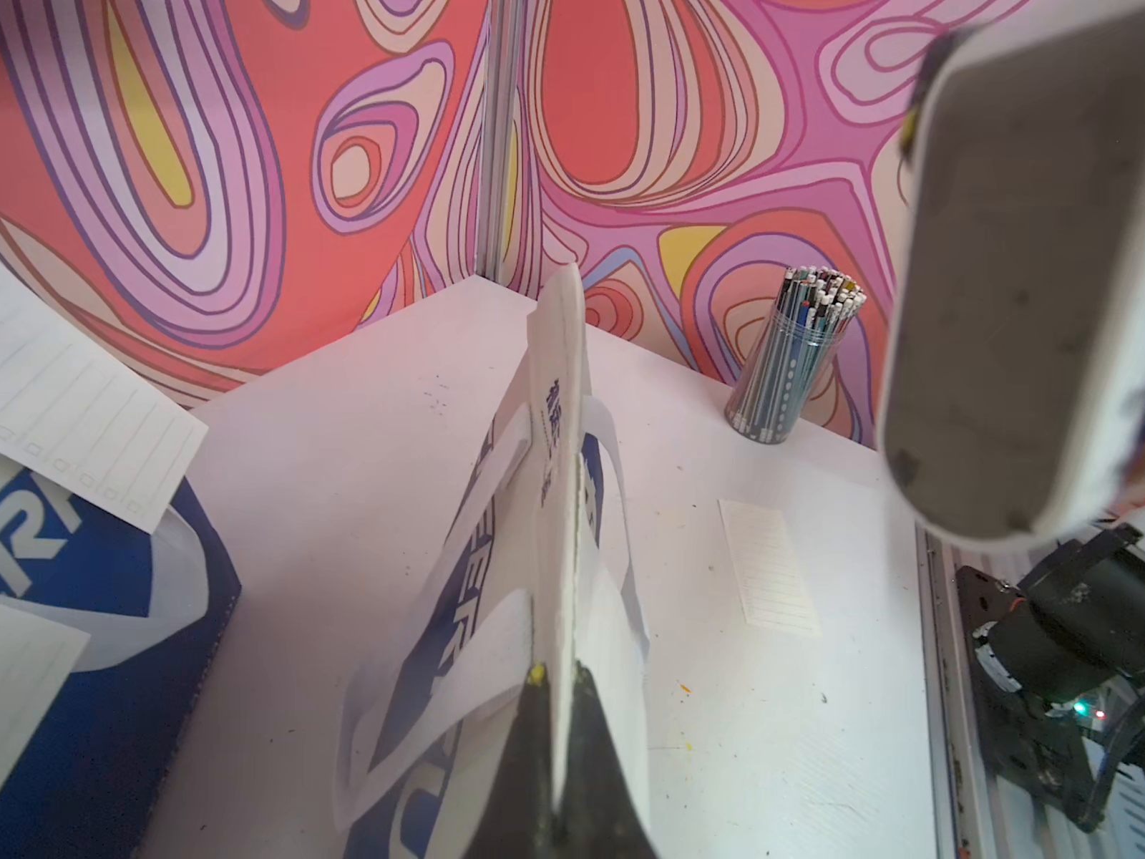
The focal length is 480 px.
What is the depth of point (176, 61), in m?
0.401
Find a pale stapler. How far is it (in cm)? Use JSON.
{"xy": [1022, 259], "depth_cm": 5.8}
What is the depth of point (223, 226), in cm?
47.9
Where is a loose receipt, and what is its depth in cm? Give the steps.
Position in the image: (768, 574)
Edge pixels: (750, 504), (785, 632)
Apparent size = sqrt((785 - 750)^2 + (632 - 504)^2) = 133 px
True size: about 13.0 cm
Distance = focal length * true size / apparent size = 480 * 13.0 / 133 = 46.9 cm
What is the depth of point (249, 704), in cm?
31.2
